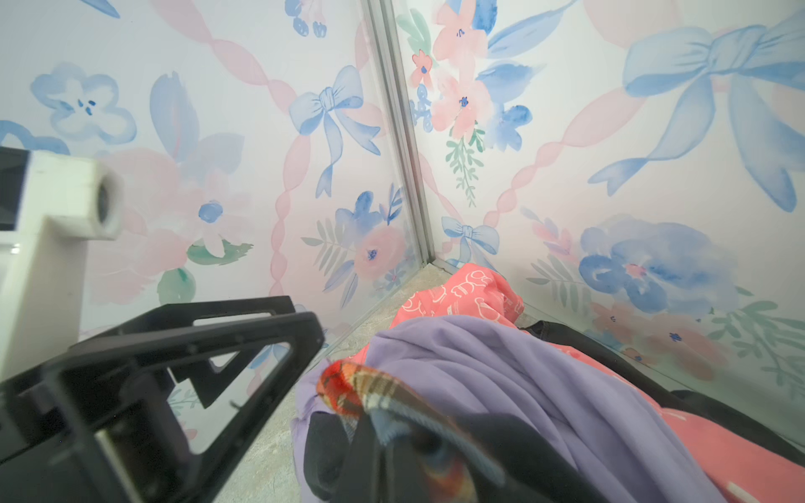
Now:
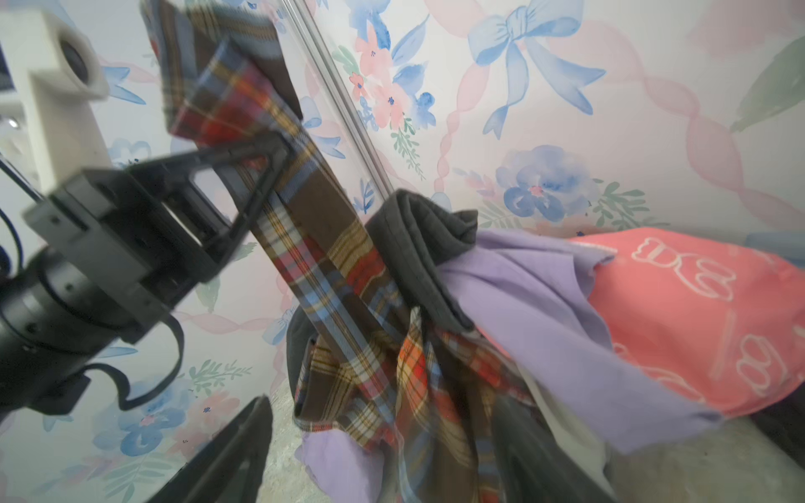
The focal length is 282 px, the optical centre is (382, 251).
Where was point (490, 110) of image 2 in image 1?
[615, 157]
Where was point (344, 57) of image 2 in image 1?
[414, 26]
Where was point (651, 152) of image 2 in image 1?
out of view
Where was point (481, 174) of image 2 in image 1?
[560, 226]
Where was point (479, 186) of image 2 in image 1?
[549, 238]
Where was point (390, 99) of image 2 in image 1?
[463, 100]
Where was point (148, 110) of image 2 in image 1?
[124, 31]
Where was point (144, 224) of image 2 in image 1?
moved
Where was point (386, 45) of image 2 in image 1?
[486, 27]
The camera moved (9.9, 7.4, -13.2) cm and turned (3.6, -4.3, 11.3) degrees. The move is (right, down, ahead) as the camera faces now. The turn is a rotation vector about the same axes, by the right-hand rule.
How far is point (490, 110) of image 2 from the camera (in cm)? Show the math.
Same point in image 1: (615, 157)
Lens distortion: small, but non-square pixels can throw off triangulation
Depth ≈ 44.5 cm
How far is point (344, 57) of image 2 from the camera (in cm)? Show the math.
Same point in image 1: (414, 26)
Lens distortion: small, but non-square pixels can throw off triangulation
Depth ≈ 57.9 cm
